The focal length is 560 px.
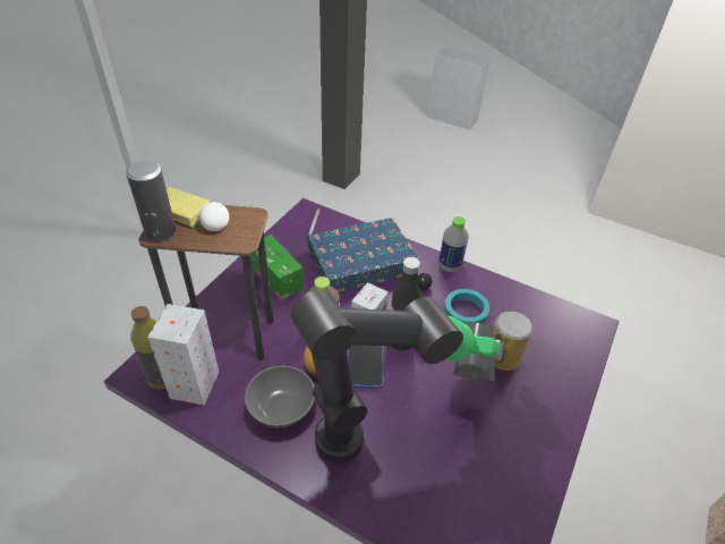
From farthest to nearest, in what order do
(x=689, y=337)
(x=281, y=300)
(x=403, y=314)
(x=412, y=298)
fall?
(x=689, y=337) > (x=281, y=300) > (x=412, y=298) > (x=403, y=314)

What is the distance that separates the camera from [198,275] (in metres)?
2.373

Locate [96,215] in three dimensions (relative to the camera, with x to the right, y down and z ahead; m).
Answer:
(-1.241, -0.262, 2.628)

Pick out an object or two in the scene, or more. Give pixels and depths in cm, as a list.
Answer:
- box (185, 354): 97.7 cm
- can (152, 200): 89.8 cm
- bowl (280, 396): 110.5 cm

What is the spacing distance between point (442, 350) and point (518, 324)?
365 mm

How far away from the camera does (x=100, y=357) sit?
205.7 cm

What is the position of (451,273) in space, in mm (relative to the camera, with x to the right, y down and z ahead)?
(217, 4, 1375)

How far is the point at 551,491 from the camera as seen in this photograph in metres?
0.992

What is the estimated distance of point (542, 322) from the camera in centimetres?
127.3

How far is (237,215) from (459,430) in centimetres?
57.8

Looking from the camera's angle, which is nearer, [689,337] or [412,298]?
[412,298]

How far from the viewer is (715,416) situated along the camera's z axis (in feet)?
6.477

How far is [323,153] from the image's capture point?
2.763 meters

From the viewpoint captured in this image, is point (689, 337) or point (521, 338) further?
point (689, 337)

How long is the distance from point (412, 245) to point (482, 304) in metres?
0.257

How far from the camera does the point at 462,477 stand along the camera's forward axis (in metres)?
1.003

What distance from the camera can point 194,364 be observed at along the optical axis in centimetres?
100.5

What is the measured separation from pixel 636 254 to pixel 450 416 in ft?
6.133
